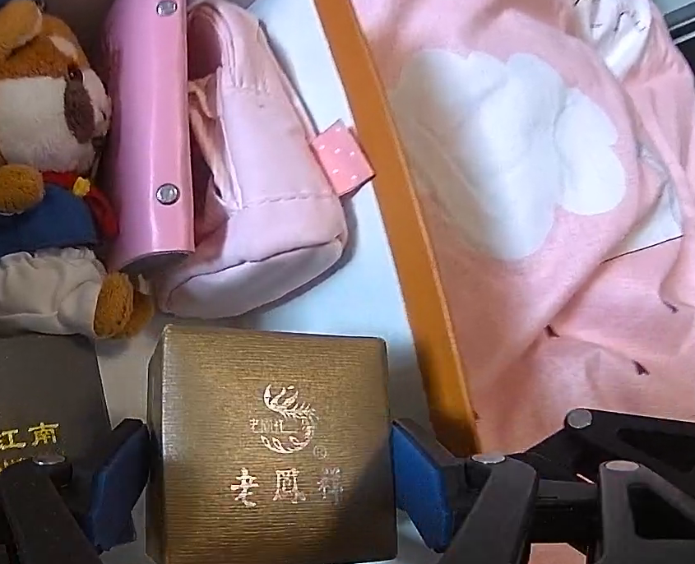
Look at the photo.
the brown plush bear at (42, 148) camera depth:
17 centimeters
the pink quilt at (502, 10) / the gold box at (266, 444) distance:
30 centimeters
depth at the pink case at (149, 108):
18 centimeters
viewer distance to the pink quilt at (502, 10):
33 centimeters
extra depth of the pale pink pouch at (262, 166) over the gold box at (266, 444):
5 centimeters
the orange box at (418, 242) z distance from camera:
19 centimeters
